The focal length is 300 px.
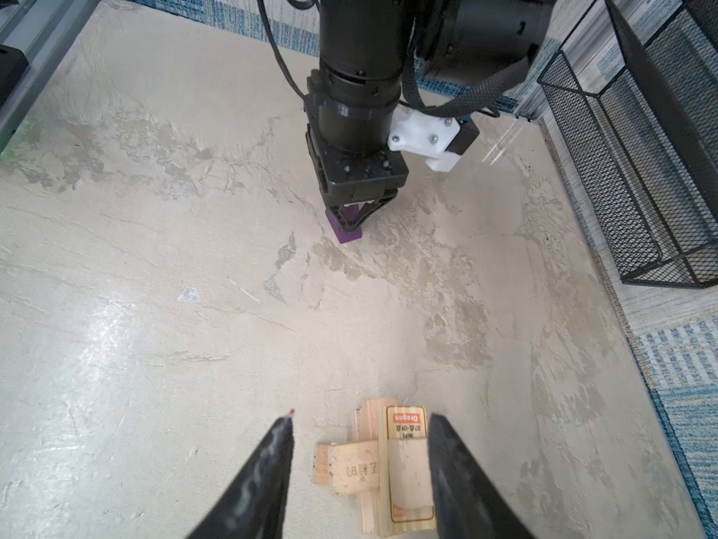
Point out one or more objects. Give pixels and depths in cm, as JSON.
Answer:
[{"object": "tower", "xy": [405, 466], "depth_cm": 17.8}]

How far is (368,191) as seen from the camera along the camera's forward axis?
238 millimetres

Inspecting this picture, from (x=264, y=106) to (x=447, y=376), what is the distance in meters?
0.372

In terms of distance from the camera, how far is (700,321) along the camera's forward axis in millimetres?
363

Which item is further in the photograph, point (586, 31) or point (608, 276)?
point (586, 31)

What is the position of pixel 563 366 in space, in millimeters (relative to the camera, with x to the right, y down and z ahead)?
(240, 107, 355)

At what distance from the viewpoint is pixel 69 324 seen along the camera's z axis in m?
0.235

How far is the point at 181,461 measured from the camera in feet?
0.725

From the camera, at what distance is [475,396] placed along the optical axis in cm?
30.7

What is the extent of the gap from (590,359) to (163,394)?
1.495ft

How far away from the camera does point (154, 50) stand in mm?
374

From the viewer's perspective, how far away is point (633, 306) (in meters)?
0.428

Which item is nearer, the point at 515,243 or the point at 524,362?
the point at 524,362

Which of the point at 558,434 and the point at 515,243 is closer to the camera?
the point at 558,434

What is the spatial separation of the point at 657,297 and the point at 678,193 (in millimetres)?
129

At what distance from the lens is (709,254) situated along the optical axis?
1.148 ft

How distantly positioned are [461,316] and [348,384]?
0.149 meters

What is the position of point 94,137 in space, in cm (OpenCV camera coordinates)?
(-26.5, -12.4, 30.3)
